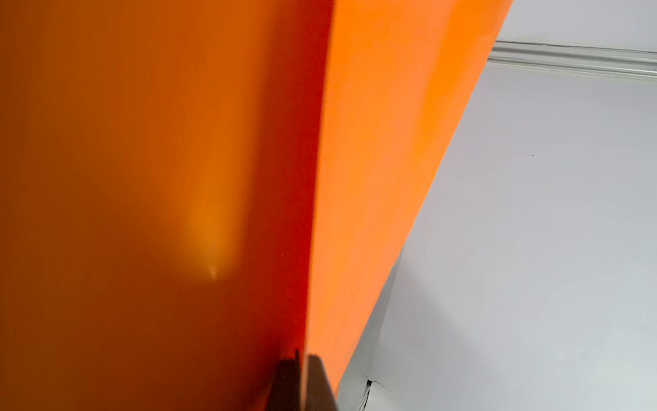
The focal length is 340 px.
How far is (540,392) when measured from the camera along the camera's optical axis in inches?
28.37

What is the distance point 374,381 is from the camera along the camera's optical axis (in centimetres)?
81.8

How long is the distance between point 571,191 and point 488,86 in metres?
0.243

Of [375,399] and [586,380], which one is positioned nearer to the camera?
[586,380]

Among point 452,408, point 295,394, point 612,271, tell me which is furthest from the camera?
point 452,408

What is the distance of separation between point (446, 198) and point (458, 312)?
0.222 m

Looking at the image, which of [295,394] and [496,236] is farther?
[496,236]

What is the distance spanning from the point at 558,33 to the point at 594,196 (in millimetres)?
288

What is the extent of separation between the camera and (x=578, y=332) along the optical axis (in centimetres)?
70.0

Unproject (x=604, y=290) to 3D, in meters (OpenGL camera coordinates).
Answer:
(0.495, -0.141, -0.687)

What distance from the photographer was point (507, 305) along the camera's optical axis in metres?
0.733

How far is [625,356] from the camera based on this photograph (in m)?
0.680

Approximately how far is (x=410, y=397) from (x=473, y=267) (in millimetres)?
300

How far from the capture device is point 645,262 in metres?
0.668

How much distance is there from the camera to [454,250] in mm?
759

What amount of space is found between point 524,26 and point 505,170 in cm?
25.2

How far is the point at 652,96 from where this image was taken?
65.6cm

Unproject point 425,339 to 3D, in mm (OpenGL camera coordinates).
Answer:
(203, -266, -781)

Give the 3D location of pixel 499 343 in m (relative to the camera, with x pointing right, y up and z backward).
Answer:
(0.335, -0.254, -0.738)

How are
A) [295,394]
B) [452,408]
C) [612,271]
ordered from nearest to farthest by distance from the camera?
[295,394] → [612,271] → [452,408]

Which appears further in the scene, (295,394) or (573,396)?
(573,396)

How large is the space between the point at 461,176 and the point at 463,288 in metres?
0.218

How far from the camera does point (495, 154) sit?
73.2 cm
